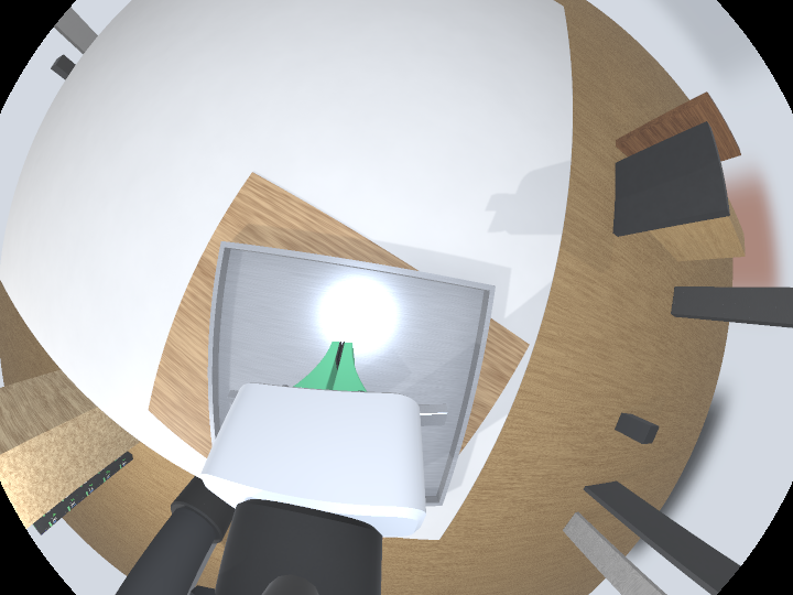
Q1. From the wrist camera, does the spot at pixel (x=138, y=352) show up left or right of the gripper?
A1. left

Q2. The spot at pixel (x=283, y=311) is on the left or the right of the end effector?
A2. left

Q3. How far away from the viewer does the tray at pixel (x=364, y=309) sit? (Unit: centimeters) Just the number.
A3. 25.1

Q4. Tell me how much farther the gripper must advance to line up with the spot at pixel (x=138, y=352). (Unit: centimeters) Just the number.
A4. 3.5

Q5. Using the camera on the wrist, should the hand be nudged up or down to point right at the spot at pixel (x=355, y=264)?
A5. up

